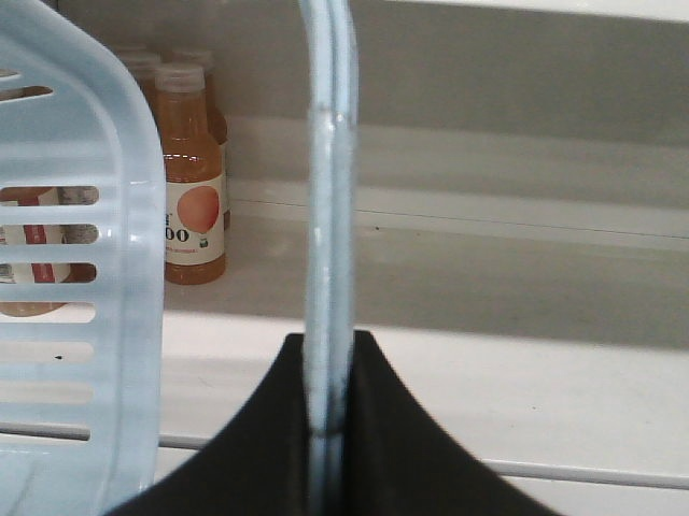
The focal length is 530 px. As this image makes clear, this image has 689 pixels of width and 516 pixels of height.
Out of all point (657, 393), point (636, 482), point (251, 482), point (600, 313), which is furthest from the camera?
point (600, 313)

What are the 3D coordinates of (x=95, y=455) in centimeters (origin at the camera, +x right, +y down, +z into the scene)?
(-9.7, 9.2, 21.7)

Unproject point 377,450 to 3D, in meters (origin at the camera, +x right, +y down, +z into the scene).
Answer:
(0.006, 0.030, 0.071)

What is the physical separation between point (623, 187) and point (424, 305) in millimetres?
299

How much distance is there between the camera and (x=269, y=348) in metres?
0.435

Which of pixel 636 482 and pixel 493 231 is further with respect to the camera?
pixel 493 231

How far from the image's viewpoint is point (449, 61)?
55.6 centimetres

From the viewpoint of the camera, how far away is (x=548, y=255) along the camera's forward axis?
58.9 centimetres

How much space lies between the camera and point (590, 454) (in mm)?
368

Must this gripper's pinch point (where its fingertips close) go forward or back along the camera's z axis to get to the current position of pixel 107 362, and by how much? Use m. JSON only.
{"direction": "forward", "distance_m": 0.096}

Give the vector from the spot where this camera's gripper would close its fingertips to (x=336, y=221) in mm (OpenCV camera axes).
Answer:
(0, -32, -19)

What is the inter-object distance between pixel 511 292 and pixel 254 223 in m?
0.293

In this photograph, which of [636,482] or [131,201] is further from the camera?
[636,482]

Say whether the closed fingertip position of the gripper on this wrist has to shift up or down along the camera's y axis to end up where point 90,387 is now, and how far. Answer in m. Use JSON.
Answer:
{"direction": "down", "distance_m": 0.034}

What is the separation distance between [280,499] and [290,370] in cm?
3.5

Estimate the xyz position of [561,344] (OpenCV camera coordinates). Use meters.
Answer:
(0.197, 0.099, 0.463)

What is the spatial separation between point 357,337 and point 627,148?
589 mm

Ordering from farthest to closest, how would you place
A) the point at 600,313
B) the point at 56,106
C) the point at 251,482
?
the point at 600,313 > the point at 56,106 > the point at 251,482

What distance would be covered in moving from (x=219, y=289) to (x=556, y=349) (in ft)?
0.997

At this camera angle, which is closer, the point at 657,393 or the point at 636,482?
the point at 636,482

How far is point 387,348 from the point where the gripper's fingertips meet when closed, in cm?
33.1

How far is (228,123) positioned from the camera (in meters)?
0.593

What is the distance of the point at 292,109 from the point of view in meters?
0.581

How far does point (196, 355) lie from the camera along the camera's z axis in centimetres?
42.1

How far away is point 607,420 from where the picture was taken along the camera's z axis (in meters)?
0.390

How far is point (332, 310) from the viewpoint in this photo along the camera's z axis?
0.324ft

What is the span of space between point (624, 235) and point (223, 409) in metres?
0.510
